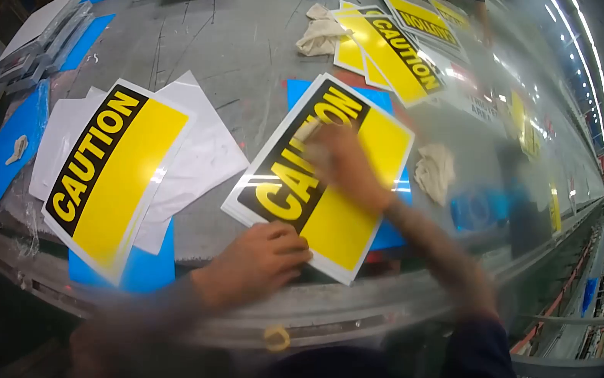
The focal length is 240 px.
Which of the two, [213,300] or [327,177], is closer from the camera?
[213,300]

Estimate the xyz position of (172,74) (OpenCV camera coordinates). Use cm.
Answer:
(-27.6, -24.5, 40.6)

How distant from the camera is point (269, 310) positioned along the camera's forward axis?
32.7 cm

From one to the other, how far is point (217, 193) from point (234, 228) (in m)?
0.065

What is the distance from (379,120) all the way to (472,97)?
0.482 meters

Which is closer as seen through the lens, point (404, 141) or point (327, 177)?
point (327, 177)

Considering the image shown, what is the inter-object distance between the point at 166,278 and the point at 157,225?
0.288ft

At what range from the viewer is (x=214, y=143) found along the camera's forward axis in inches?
15.48

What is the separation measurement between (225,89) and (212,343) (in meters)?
0.458

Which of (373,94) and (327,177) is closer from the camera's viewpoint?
(327,177)

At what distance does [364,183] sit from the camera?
0.361m

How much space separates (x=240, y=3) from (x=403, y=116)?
54.2 cm

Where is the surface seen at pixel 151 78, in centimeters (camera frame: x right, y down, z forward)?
(-32.6, -23.7, 39.2)

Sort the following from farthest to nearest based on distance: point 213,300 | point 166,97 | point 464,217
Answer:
point 464,217 → point 166,97 → point 213,300

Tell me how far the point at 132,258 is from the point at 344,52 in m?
0.633

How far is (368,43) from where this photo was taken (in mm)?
543

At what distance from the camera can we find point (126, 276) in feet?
0.950

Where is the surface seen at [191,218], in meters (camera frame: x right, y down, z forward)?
(-0.181, 0.049, 0.354)

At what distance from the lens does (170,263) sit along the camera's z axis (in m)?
0.321

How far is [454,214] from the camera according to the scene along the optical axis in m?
0.474

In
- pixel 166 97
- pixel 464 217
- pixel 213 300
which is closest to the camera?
pixel 213 300

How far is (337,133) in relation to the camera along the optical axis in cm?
38.1

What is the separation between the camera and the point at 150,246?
0.315 meters
